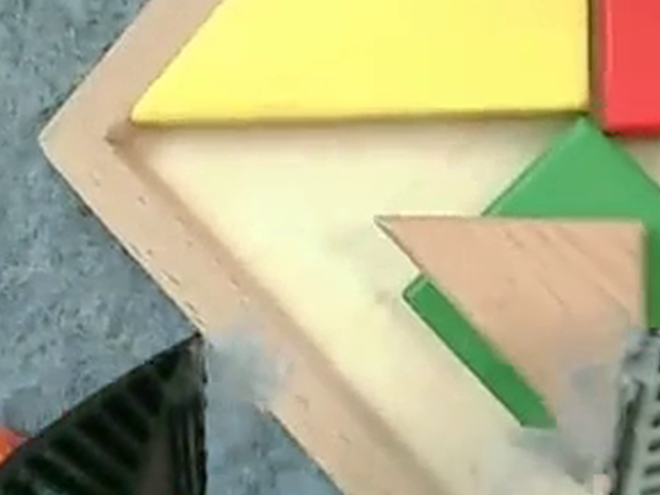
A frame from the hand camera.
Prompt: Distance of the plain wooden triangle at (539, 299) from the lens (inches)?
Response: approximately 5.2 in

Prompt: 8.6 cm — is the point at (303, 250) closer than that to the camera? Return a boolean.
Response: false

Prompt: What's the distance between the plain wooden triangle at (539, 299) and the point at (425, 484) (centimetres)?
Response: approximately 3.9 cm

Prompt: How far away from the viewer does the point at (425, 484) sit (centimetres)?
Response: approximately 15.4 cm

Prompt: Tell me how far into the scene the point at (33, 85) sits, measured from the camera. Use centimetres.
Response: approximately 17.6 cm

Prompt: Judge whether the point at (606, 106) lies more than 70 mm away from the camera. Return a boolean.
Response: true

